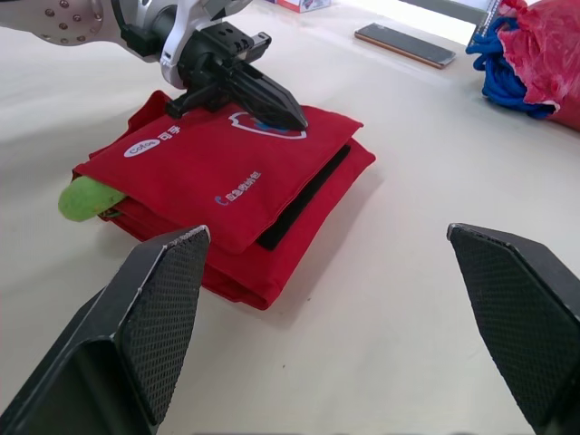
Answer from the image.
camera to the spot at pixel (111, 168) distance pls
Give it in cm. The spot at pixel (111, 168) sits about 22.2 cm away.
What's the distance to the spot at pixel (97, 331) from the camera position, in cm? Roughly 5.7 cm.
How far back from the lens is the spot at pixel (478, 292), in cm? Somewhere near 8.8 cm.
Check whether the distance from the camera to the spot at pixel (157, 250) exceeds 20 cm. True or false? false
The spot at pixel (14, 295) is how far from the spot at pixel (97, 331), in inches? About 8.3 in, straight-line.
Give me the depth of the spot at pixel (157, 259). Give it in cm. Maybe 7.2 cm.
